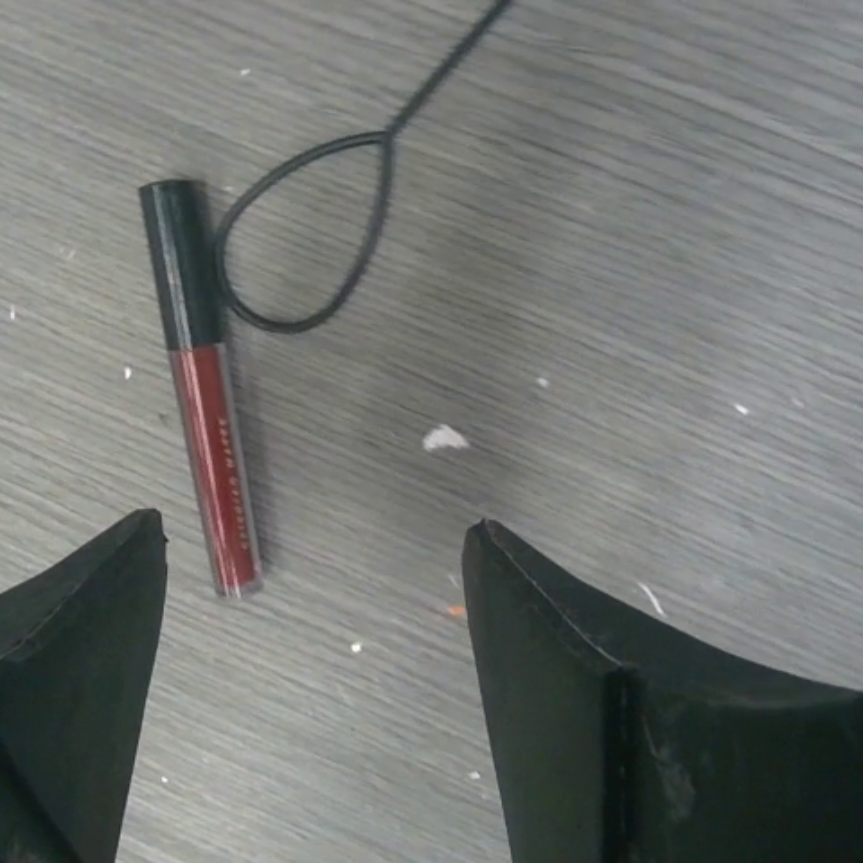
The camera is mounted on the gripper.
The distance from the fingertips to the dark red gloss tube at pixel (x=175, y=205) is 8 cm.
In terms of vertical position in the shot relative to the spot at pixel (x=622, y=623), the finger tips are further up.
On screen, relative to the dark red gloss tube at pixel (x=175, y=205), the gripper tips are lower.
